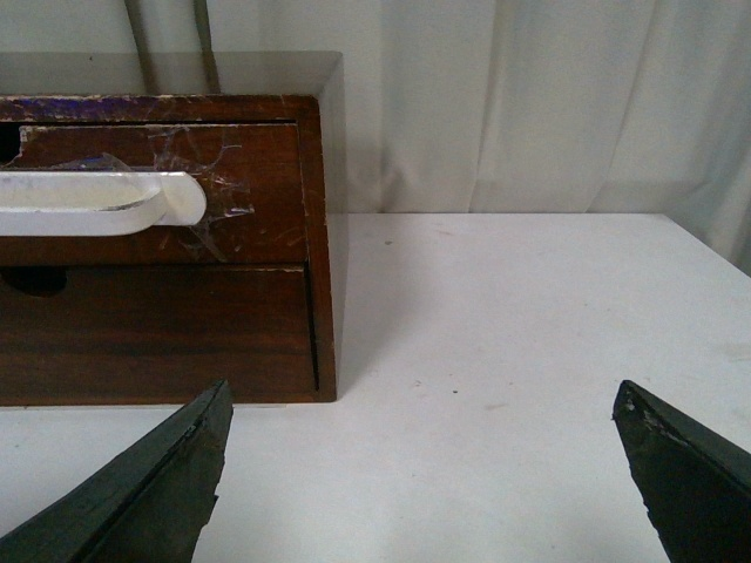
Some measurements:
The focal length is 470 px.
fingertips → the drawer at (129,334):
26 centimeters
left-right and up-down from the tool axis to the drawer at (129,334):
left: 17 centimeters, down: 11 centimeters
